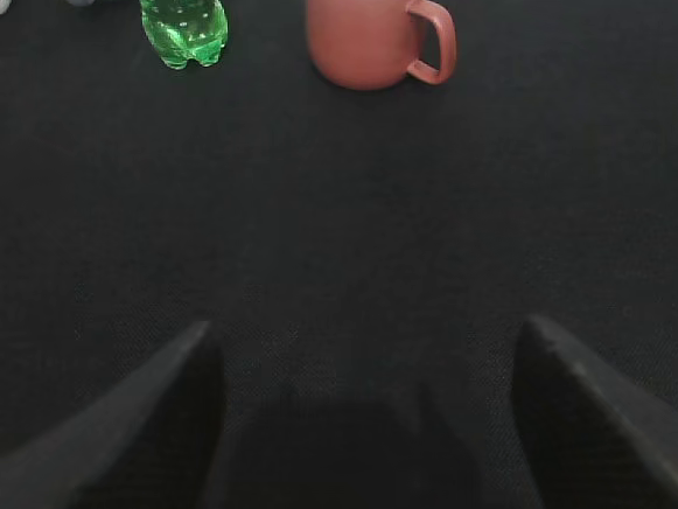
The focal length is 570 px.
the reddish-brown cup forward separation from fingertips along the tool axis = 0.214 m
the reddish-brown cup up/down offset (gripper frame) = 0.052 m up
